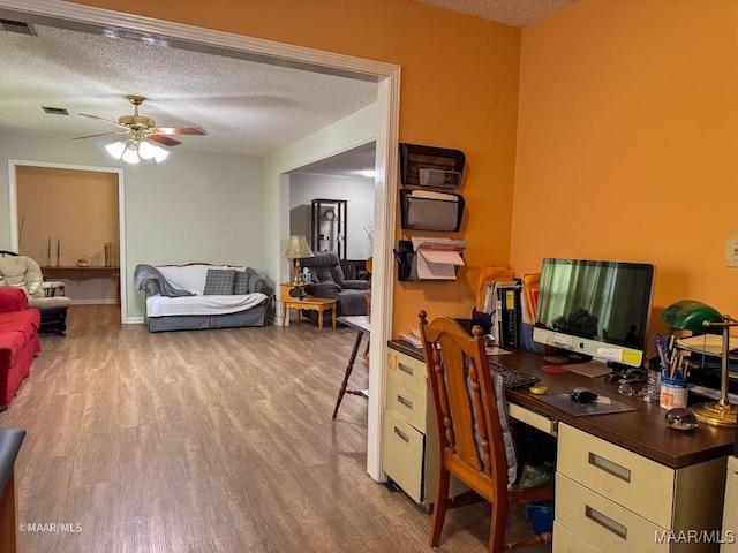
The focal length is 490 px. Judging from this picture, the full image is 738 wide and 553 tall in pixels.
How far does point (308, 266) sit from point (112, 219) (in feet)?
12.6

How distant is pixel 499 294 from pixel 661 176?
0.81 meters

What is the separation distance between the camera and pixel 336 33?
86.7 inches

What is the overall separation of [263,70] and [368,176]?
4.80 meters

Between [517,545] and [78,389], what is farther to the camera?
[78,389]

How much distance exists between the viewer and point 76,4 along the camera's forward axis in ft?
5.82

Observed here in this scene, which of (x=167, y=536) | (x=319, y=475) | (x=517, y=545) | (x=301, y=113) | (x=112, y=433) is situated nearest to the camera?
(x=517, y=545)

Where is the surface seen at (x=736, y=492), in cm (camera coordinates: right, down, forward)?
(84, 49, 112)

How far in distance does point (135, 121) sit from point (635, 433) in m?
4.48

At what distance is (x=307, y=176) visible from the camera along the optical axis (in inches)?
317

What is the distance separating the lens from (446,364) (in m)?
1.75

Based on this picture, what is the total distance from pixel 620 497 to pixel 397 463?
122 centimetres

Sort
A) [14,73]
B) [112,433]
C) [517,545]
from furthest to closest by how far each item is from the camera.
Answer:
1. [14,73]
2. [112,433]
3. [517,545]

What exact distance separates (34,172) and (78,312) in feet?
8.29

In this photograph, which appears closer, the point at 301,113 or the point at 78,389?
the point at 78,389

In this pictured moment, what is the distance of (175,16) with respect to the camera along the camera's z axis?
1922 mm

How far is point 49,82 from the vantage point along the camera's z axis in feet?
13.1

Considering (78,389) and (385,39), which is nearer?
(385,39)

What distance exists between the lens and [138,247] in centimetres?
682

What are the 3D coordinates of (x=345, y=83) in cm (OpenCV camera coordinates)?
(-19, -151, 387)

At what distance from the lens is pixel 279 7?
2.09 meters

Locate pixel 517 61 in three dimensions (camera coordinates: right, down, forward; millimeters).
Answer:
(794, -1153, 2650)

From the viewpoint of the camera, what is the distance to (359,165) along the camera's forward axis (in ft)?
23.4
